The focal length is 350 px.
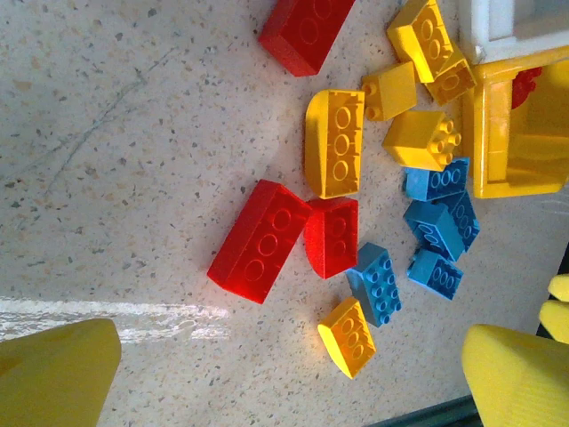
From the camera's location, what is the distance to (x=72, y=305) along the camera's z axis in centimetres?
16.1

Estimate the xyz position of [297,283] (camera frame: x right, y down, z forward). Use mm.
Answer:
(9, 50, 246)

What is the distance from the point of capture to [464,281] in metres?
0.413

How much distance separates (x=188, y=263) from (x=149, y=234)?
0.028 m

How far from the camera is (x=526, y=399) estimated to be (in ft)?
0.227

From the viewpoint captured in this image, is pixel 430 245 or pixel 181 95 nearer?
pixel 181 95

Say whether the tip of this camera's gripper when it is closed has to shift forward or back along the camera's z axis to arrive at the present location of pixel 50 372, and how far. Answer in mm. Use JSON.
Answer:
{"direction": "back", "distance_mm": 25}

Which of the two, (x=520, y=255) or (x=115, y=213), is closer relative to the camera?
(x=115, y=213)

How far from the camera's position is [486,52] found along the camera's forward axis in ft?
0.859

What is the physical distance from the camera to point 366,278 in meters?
0.262

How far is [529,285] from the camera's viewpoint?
56.8 centimetres

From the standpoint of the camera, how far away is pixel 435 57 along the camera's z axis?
24.7cm

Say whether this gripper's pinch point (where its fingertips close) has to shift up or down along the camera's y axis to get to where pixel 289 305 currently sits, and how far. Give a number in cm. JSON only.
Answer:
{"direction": "down", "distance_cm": 3.1}

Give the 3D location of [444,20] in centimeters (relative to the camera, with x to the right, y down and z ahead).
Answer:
(13.0, -15.6, 27.8)

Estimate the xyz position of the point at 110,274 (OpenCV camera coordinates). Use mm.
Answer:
(-85, 30, 168)

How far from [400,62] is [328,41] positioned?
0.097m

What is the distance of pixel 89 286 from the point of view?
0.164 metres

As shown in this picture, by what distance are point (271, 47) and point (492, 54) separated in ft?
0.614

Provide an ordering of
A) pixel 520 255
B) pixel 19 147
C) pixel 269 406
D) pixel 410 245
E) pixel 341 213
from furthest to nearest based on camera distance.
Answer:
pixel 520 255
pixel 410 245
pixel 269 406
pixel 341 213
pixel 19 147

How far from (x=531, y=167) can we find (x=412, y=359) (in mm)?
233

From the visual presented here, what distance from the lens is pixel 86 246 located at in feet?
0.522

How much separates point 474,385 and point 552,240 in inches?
25.70

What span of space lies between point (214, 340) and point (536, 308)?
0.654 meters

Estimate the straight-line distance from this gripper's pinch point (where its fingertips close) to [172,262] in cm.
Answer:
11.2

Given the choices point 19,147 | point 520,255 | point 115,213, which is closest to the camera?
point 19,147

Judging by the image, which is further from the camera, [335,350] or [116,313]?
[335,350]

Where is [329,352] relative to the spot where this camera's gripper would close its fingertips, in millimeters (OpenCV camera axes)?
(36, 81, 192)
